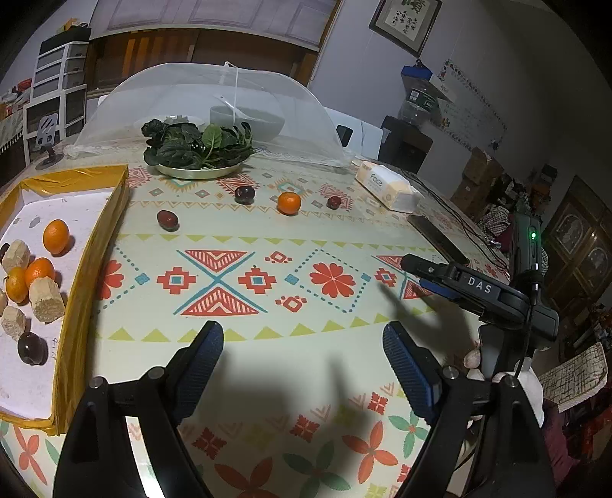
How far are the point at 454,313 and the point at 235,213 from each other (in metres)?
0.333

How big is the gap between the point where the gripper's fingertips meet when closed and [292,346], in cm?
6.3

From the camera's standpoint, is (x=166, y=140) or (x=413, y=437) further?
(x=166, y=140)

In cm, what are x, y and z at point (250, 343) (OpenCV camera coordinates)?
(-4.2, 6.5, 17.3)

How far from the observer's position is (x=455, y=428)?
44 mm

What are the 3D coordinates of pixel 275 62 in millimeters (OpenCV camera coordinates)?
(-177, -1252, 1095)

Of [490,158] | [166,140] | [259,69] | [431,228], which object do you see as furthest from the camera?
[490,158]

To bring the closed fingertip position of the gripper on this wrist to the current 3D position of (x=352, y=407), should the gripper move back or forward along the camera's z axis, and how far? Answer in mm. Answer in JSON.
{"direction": "forward", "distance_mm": 24}

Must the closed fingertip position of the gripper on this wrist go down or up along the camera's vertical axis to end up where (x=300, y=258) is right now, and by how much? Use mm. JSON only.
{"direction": "up", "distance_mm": 37}

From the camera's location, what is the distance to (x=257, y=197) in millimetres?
338

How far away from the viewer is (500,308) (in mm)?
130

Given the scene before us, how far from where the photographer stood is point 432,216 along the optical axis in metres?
0.561

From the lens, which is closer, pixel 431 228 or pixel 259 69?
pixel 431 228

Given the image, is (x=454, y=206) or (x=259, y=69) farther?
(x=259, y=69)

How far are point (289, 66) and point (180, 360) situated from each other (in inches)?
65.95

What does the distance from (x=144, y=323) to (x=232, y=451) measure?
11.5 centimetres

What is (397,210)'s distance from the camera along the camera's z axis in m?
0.473

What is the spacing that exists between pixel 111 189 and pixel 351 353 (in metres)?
0.362

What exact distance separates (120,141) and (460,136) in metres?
2.653

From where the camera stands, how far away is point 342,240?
321 millimetres

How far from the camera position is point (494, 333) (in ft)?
0.500

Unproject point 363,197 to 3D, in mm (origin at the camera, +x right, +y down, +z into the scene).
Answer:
(126, -132, 474)

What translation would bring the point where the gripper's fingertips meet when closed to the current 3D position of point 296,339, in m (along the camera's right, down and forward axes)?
(-0.006, 0.031, 0.058)

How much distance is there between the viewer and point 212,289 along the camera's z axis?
0.648 feet

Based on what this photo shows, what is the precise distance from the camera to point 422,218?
1.576 feet

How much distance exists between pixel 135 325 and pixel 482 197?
314.5 cm

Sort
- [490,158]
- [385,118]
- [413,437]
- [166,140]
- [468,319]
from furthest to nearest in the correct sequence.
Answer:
[490,158], [385,118], [166,140], [468,319], [413,437]
